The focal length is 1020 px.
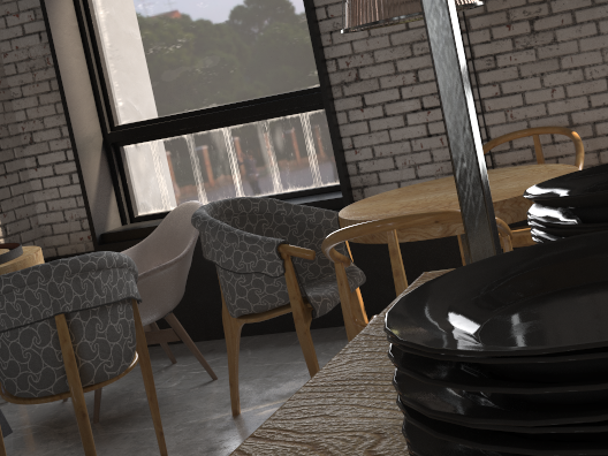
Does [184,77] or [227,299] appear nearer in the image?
[227,299]

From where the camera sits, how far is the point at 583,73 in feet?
15.7

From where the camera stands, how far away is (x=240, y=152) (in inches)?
233

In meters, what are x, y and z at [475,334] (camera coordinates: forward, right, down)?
(0.75, 0.12, 0.08)

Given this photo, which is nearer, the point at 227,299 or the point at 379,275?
the point at 227,299

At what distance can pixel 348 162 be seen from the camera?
5.36 meters

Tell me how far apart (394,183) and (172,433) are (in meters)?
1.72

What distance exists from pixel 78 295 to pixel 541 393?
3.05 meters

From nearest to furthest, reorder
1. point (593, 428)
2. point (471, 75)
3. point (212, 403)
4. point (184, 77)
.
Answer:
point (593, 428) → point (212, 403) → point (471, 75) → point (184, 77)

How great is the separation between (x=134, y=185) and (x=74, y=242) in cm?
48

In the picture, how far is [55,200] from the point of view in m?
6.10

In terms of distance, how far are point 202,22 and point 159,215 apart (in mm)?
1179

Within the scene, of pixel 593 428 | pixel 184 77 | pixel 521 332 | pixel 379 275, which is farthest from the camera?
pixel 184 77

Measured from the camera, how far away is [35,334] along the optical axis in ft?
11.6

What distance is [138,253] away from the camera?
17.8 ft

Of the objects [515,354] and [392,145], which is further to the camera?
[392,145]

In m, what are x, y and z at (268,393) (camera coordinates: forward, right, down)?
(4.64, -0.15, 0.73)

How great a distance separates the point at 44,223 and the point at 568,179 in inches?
211

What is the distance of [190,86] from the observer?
5947 millimetres

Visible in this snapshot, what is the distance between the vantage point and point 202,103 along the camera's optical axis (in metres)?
5.94

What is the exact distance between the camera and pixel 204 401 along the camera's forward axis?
15.5ft

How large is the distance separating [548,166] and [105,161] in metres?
3.01

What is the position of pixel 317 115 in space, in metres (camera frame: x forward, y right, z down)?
(5.68, 0.07, -0.63)
